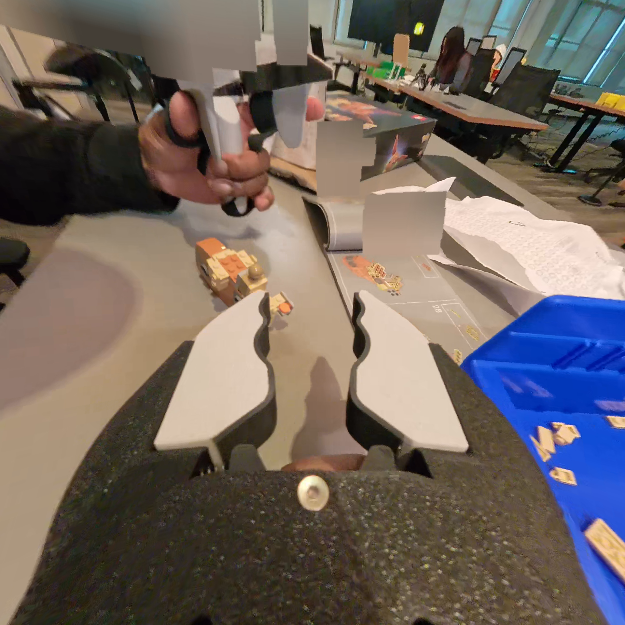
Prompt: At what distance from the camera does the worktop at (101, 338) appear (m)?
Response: About 0.199 meters.

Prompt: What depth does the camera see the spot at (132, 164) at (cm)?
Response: It's 26.7 centimeters away.

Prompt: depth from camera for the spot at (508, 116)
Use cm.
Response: Looks like 215.1 centimeters.

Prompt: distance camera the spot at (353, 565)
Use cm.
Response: Around 4.1 centimeters.

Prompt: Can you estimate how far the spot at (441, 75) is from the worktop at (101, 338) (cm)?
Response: ~419.5 centimeters

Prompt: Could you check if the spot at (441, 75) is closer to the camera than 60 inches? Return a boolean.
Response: False

